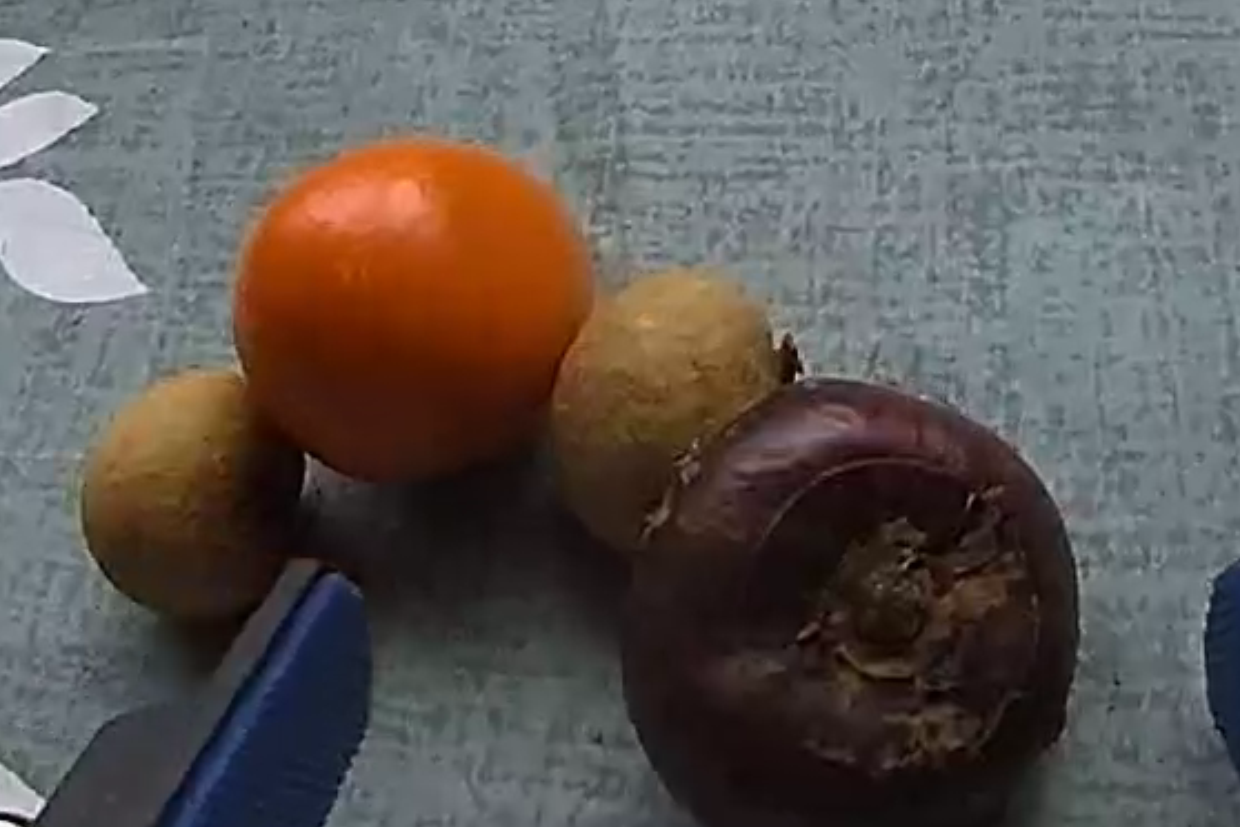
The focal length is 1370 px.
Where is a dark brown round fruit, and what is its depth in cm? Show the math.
Position in the image: (856, 605)
Edge pixels: (628, 598), (1073, 654)
Size in pixels = √((1073 − 628)² + (654 − 598)²) = 449 px
Physical size ≈ 3.9 cm
Depth = focal length × physical size ÷ size in pixels = 1370 × 3.9 ÷ 449 = 11.9 cm
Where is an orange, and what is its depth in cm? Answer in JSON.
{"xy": [412, 294], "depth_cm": 13.4}
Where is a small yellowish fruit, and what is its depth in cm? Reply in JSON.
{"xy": [190, 485], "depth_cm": 13.4}
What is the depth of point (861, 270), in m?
0.164
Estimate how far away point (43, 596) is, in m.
0.149
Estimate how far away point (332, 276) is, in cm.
13.4
